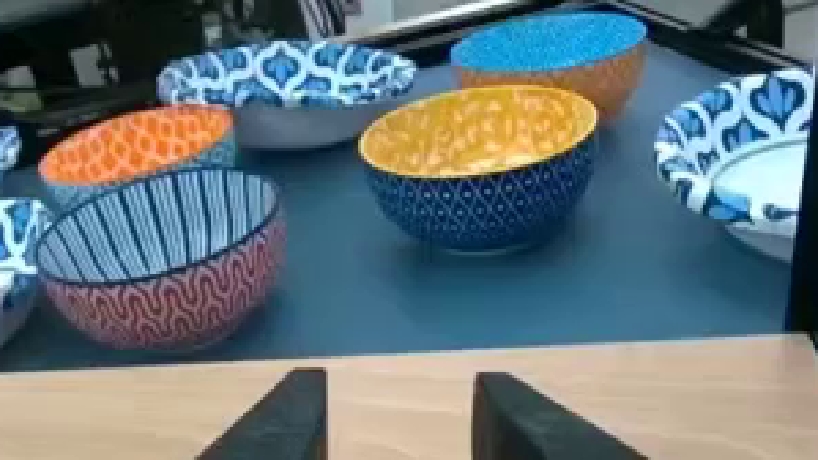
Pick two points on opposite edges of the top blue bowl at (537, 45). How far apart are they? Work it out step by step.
Real span ≈ 12.2 cm
Opposite edges: (451, 53), (645, 33)
Span in the image = √((645 - 451)² + (53 - 33)²) = 195 px
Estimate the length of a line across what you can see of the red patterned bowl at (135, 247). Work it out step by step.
Real span ≈ 11.5 cm
Opposite edges: (39, 258), (283, 258)
Span in the image = 283 - 39 = 244 px
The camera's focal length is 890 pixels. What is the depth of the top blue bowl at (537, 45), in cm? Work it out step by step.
Depth = focal length · real span / span in the image = 890 · 12.2 / 195 = 55.7 cm
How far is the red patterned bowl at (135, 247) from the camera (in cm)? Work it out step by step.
Depth = focal length · real span / span in the image = 890 · 11.5 / 244 = 41.9 cm
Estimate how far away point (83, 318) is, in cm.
39.0
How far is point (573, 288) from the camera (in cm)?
40.6
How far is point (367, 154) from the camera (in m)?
0.463
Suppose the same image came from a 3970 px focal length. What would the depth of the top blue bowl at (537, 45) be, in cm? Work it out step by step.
Depth = focal length · real span / span in the image = 3970 · 12.2 / 195 = 248.4 cm
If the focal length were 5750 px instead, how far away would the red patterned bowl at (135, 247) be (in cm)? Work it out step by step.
Depth = focal length · real span / span in the image = 5750 · 11.5 / 244 = 271.0 cm
